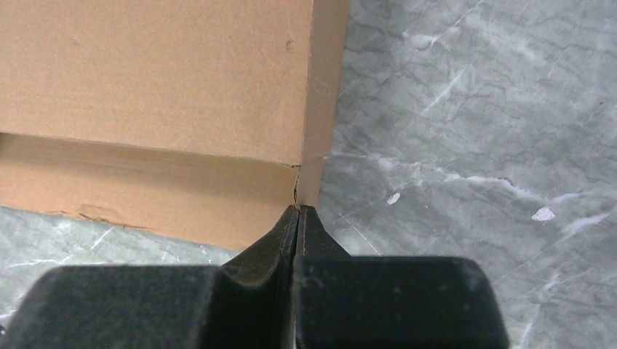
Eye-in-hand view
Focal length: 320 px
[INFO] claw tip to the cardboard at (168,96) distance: 76 mm
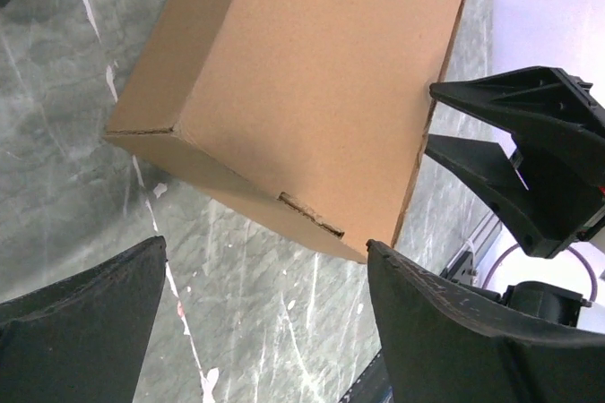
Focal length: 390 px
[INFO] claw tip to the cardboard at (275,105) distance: 63 mm
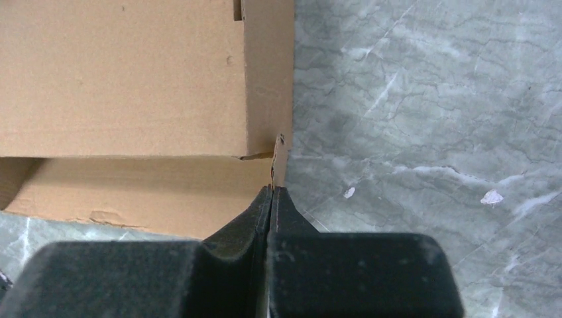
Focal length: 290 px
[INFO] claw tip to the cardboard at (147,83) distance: 86 mm
